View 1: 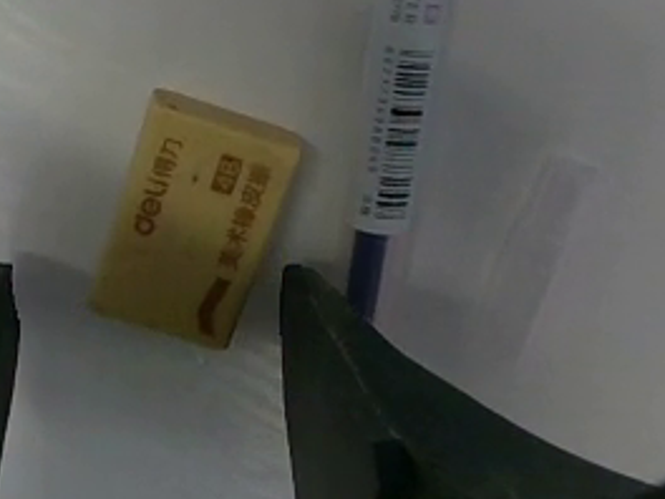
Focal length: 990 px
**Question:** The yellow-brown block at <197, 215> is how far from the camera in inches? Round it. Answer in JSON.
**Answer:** {"value_in": 6}

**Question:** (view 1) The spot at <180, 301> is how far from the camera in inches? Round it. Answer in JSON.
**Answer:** {"value_in": 6}

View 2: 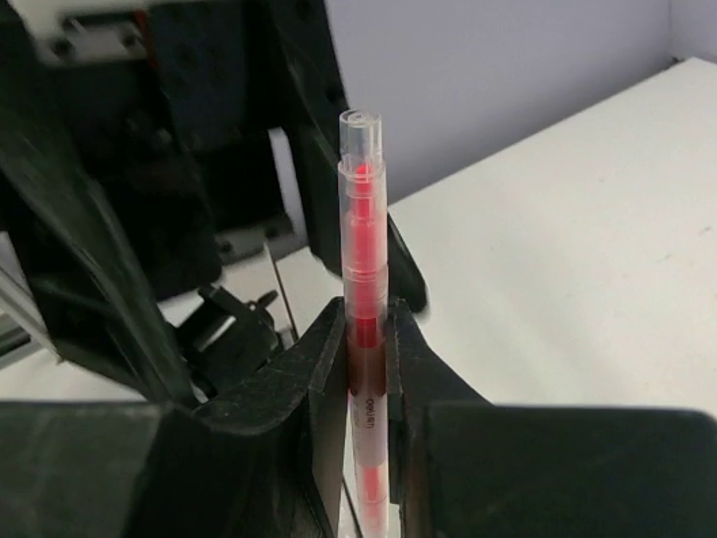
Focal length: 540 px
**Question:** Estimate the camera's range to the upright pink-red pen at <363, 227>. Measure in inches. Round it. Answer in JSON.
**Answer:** {"value_in": 4}

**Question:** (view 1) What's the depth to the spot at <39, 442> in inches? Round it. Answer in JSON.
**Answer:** {"value_in": 6}

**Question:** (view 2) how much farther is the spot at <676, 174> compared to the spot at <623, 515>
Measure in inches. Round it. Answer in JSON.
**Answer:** {"value_in": 22}

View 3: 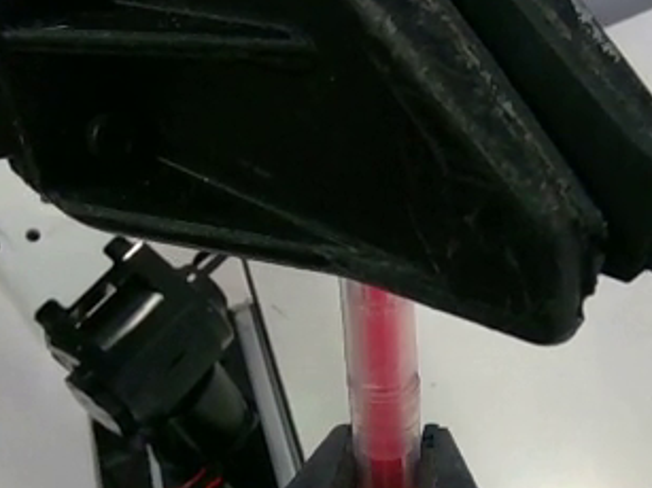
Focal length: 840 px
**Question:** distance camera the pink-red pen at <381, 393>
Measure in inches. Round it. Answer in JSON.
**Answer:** {"value_in": 5}

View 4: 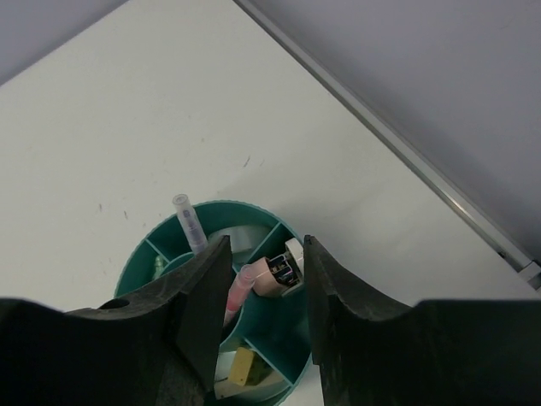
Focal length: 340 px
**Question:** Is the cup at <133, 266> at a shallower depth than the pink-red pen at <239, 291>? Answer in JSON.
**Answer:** {"value": false}

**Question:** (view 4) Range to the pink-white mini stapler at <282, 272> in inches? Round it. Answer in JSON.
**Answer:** {"value_in": 8}

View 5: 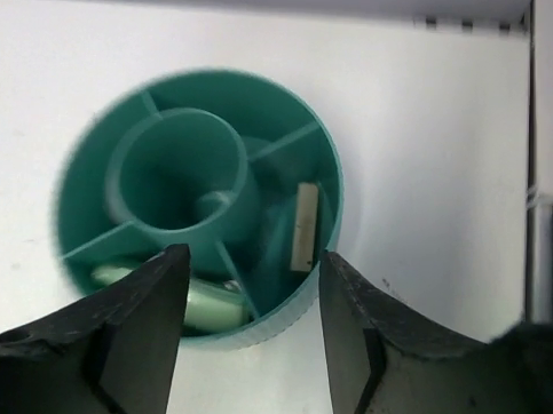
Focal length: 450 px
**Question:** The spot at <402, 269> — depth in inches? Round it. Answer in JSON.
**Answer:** {"value_in": 11}

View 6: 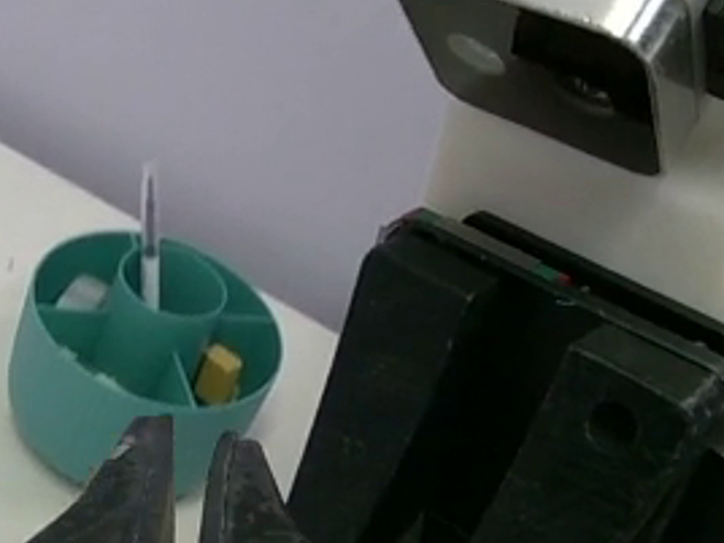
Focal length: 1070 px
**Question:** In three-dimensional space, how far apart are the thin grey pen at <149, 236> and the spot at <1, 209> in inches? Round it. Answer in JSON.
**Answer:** {"value_in": 9}

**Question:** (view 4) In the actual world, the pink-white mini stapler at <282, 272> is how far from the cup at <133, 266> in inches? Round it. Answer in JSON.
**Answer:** {"value_in": 4}

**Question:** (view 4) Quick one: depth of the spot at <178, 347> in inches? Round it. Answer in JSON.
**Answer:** {"value_in": 3}

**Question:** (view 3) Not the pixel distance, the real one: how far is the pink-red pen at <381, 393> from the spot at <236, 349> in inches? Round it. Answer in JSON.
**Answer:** {"value_in": 18}

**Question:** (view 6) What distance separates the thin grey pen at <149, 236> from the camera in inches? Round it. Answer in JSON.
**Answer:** {"value_in": 23}

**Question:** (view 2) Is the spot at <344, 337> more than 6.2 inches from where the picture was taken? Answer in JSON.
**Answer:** {"value": false}

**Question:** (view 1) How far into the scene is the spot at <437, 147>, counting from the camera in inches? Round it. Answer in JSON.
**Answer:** {"value_in": 6}

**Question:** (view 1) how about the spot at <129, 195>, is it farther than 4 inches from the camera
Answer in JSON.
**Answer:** {"value": true}

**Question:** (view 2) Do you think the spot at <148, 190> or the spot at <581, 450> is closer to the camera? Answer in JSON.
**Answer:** {"value": "spot at <581, 450>"}

